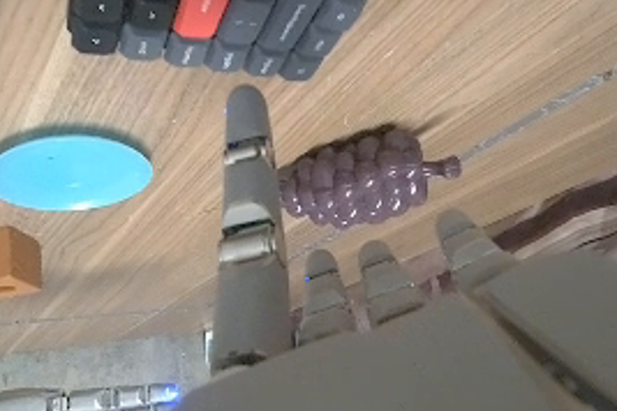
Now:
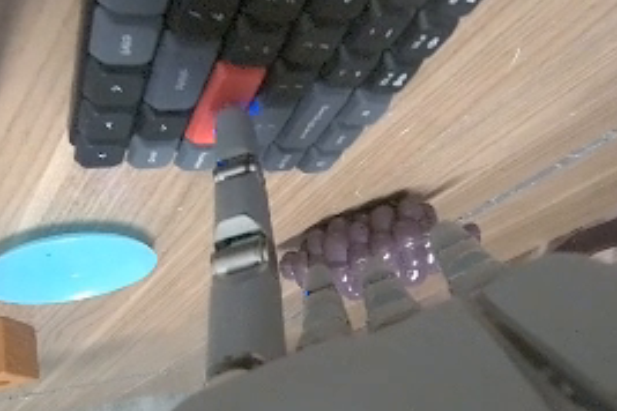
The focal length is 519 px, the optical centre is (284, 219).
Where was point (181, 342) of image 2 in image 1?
[181, 278]
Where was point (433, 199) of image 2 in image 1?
[421, 136]
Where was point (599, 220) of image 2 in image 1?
[592, 180]
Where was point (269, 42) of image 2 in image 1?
out of view
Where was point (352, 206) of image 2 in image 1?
[340, 137]
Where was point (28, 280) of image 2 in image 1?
[33, 184]
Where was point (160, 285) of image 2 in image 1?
[158, 206]
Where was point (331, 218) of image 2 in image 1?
[320, 147]
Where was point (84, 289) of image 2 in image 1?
[84, 199]
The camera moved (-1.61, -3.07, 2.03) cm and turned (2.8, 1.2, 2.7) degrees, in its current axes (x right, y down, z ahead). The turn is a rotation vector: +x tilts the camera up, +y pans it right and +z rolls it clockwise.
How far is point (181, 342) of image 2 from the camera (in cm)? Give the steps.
Same point in image 1: (181, 278)
Lens distortion: small, but non-square pixels can throw off triangulation
Estimated depth ~ 62.8 cm
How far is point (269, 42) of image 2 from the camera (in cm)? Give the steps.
Same point in image 1: out of view, so can't triangulate
Estimated depth ~ 15.6 cm
